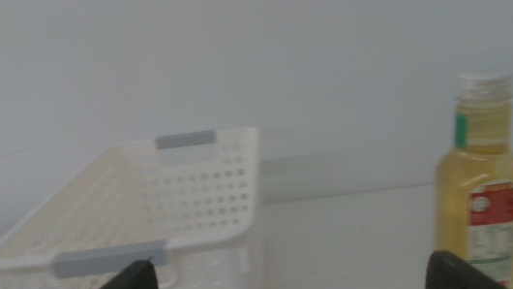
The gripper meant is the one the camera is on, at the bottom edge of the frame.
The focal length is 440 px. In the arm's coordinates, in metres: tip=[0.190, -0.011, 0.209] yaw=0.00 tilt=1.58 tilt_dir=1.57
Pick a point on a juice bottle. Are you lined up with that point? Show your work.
Juice bottle: pixel (481, 183)
Spot straight below the gripper: below the image
Error right in the image: about 0.136 m
Error up in the image: about 0.188 m
Image right, in the arm's axes = (cos(yaw), sin(yaw)) = (cos(0.00), sin(0.00)) = (1.000, 0.000)
Image up, in the arm's axes = (-sin(yaw), cos(yaw)) = (0.000, 1.000)
Move = error right * image right + error up * image up = 0.136 * (1.000, 0.000) + 0.188 * (0.000, 1.000) = (0.136, 0.188) m
Target = tip + move = (0.190, -0.011) + (0.136, 0.188) = (0.326, 0.177) m
Length of the move = sqrt(0.136^2 + 0.188^2) = 0.232 m
Lined up (within 0.02 m)? 0.232 >= 0.02, so no
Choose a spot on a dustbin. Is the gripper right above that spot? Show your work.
Dustbin: pixel (201, 183)
Spot straight below the gripper: below the image
Error right in the image: about -0.109 m
Error up in the image: about 0.403 m
Image right, in the arm's axes = (cos(yaw), sin(yaw)) = (cos(0.00), sin(0.00)) = (1.000, 0.000)
Image up, in the arm's axes = (-sin(yaw), cos(yaw)) = (0.000, 1.000)
Move = error right * image right + error up * image up = -0.109 * (1.000, 0.000) + 0.403 * (0.000, 1.000) = (-0.109, 0.403) m
Target = tip + move = (0.190, -0.011) + (-0.109, 0.403) = (0.081, 0.392) m
Length of the move = sqrt((-0.109)^2 + 0.403^2) = 0.417 m
Lined up (within 0.02 m)? 0.417 >= 0.02, so no
